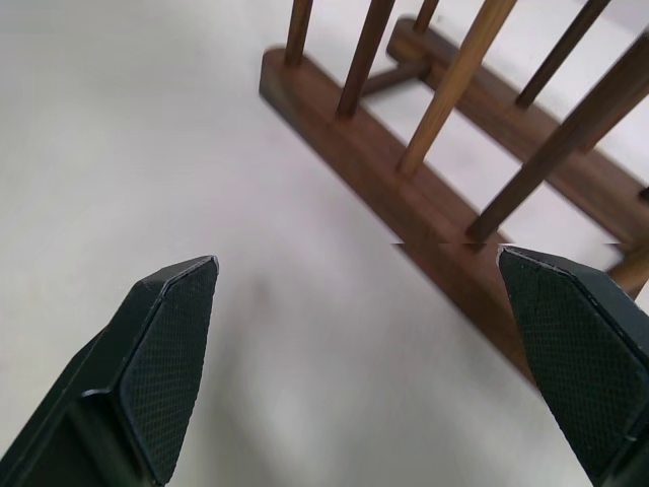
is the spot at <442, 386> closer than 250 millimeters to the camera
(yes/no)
Yes.

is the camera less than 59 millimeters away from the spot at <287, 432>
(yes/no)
No.

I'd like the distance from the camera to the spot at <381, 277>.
The image puts the spot at <381, 277> at a depth of 156 millimeters.

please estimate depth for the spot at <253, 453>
The spot at <253, 453> sits 111 millimeters from the camera.

